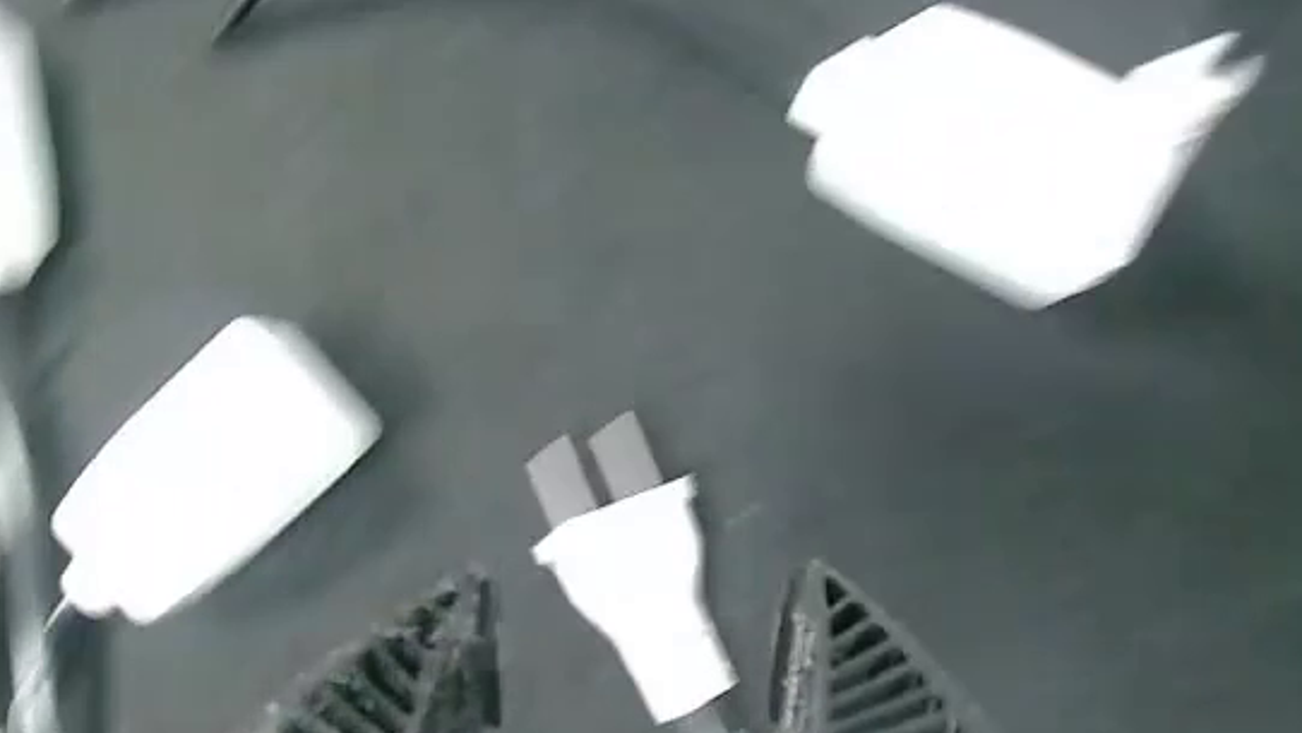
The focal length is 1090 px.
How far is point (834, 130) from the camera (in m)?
0.189
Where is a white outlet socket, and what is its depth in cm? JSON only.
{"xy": [214, 467], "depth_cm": 18.2}
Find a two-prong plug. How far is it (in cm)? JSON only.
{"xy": [642, 573], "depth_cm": 19.0}
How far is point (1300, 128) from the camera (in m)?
0.184
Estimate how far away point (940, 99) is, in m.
0.179
